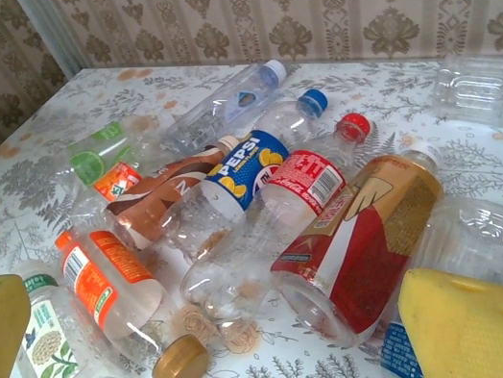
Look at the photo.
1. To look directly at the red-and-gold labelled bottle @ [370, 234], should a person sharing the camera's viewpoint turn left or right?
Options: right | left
right
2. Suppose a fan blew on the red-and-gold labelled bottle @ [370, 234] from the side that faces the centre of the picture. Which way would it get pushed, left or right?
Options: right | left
right
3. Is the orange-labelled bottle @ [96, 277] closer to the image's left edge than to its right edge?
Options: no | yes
yes
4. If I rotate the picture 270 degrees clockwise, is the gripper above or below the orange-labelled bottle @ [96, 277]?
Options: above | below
above
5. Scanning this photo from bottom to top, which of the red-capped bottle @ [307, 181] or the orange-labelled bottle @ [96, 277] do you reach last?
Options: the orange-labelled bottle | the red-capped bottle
the red-capped bottle
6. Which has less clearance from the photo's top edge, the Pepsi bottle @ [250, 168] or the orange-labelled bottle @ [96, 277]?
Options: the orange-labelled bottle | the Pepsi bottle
the Pepsi bottle
